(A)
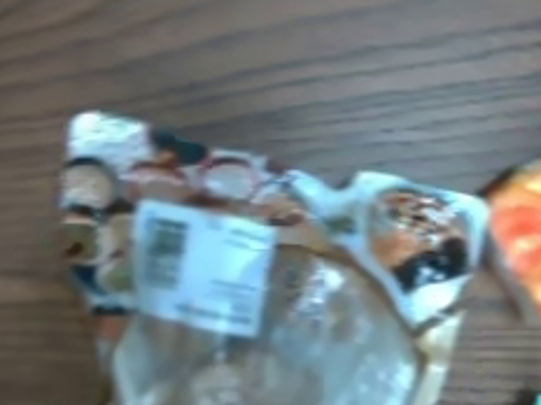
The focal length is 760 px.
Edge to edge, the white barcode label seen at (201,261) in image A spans 4.6 cm.
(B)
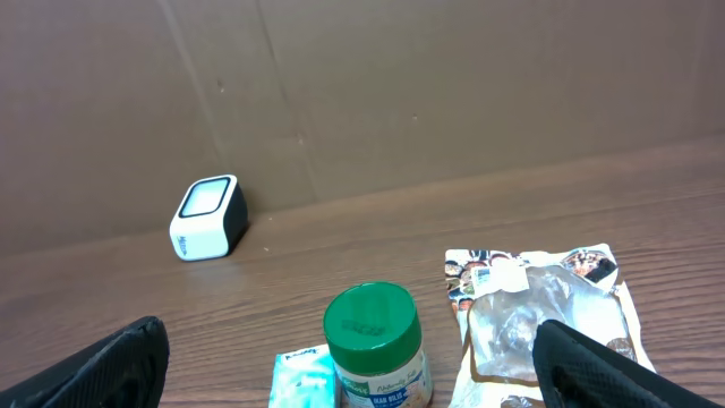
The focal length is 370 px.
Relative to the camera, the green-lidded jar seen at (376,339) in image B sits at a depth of 22.6 cm.
